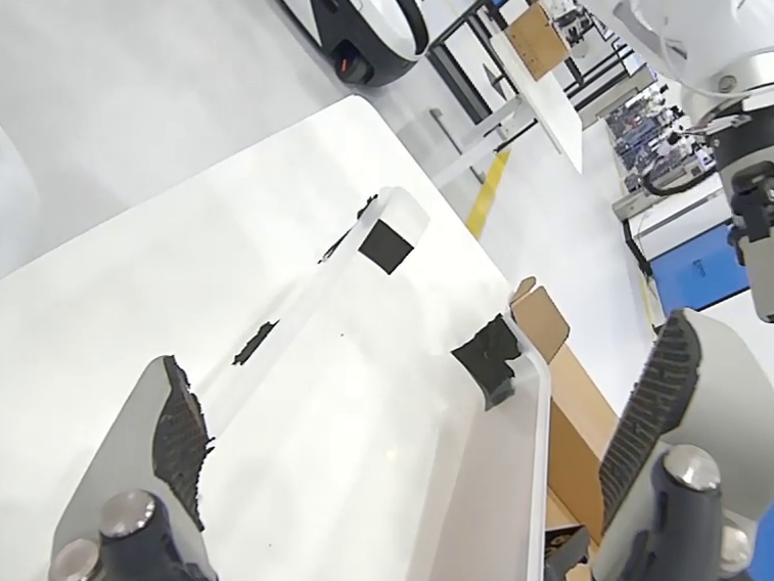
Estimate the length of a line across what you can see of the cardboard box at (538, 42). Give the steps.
True size ≈ 18.3 cm
Opposite edges: (520, 15), (554, 66)
Size in pixels = sqrt((554 - 520)^2 + (66 - 15)^2) = 61 px
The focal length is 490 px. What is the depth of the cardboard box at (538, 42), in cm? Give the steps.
Distance from the camera = focal length * true size / size in pixels = 490 * 18.3 / 61 = 147.0 cm
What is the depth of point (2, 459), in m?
0.19
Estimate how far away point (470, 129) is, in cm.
316.6
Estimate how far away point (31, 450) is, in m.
0.20
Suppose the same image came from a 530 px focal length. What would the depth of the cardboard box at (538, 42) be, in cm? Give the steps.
Distance from the camera = focal length * true size / size in pixels = 530 * 18.3 / 61 = 159.0 cm
